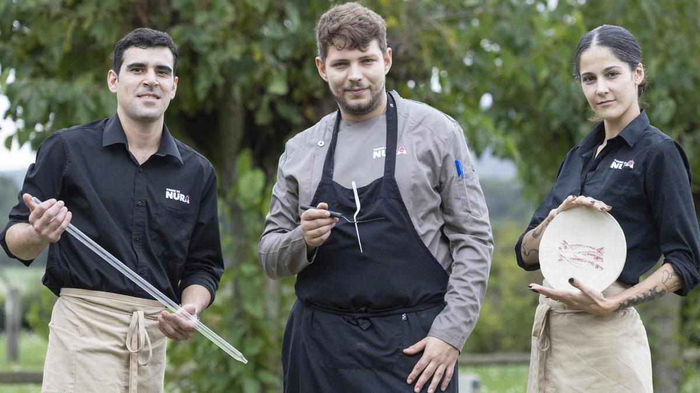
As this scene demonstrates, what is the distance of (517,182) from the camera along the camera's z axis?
18.0m

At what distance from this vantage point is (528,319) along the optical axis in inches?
1009

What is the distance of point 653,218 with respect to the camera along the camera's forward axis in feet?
19.8

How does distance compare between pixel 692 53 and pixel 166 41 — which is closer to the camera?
pixel 166 41

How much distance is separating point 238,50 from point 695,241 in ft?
17.1

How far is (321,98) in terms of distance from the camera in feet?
38.4

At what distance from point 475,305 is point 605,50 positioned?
104 centimetres

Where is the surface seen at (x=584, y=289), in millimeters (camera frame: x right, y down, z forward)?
(765, 303, 5734)

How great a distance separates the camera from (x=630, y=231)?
6004 millimetres

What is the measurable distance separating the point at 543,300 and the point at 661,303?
8000 mm

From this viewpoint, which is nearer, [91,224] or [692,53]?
[91,224]

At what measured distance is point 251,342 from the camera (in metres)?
10.9

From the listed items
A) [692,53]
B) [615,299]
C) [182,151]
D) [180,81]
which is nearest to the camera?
[615,299]

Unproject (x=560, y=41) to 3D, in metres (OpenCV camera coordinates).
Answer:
(1.57, -1.16, 13.12)

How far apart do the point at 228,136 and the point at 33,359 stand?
1292 cm

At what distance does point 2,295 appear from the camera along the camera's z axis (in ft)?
125

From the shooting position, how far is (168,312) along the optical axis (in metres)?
6.25

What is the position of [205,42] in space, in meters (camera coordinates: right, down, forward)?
(-0.86, -0.91, 10.40)

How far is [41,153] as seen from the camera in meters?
6.35

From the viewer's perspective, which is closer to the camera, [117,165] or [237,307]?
[117,165]

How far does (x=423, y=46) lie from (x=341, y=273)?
6.16 meters

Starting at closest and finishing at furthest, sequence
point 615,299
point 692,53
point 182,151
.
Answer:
point 615,299 < point 182,151 < point 692,53

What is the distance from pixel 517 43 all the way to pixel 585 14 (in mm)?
1504
